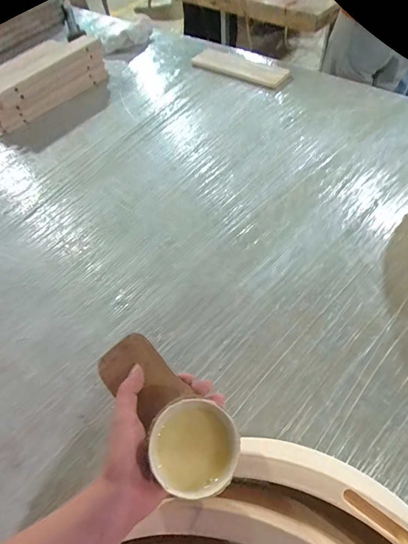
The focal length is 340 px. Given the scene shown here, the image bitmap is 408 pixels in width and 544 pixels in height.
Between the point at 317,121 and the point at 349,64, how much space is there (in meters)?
0.545

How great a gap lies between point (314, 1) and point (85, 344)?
4.673 ft

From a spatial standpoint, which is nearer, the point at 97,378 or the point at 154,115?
the point at 97,378

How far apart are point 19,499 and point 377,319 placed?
54.4 centimetres

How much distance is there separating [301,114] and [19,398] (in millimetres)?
830

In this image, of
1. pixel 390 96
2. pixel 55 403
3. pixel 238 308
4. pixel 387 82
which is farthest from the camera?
pixel 387 82

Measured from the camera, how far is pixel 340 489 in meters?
0.331

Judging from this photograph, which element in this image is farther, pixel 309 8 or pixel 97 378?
pixel 309 8

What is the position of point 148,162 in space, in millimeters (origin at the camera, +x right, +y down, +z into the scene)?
(-126, -247, 765)

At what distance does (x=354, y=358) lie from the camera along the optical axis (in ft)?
1.607

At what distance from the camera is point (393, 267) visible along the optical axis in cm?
57.2

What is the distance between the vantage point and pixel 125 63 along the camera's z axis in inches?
42.16

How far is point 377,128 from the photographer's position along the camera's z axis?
77.4 centimetres

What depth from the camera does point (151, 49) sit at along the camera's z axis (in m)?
1.130

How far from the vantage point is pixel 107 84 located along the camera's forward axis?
1.061m

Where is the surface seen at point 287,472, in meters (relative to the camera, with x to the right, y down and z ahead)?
(0.085, 0.203, 0.346)

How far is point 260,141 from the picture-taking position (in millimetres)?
778

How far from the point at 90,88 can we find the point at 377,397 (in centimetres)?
105.0

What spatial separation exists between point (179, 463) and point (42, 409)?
0.850 ft

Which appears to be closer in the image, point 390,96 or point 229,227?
point 229,227

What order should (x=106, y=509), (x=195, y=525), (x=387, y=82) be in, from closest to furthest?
1. (x=106, y=509)
2. (x=195, y=525)
3. (x=387, y=82)

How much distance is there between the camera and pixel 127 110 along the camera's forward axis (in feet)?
2.947

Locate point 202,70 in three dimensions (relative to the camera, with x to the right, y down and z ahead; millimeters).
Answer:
(-6, -591, 1000)
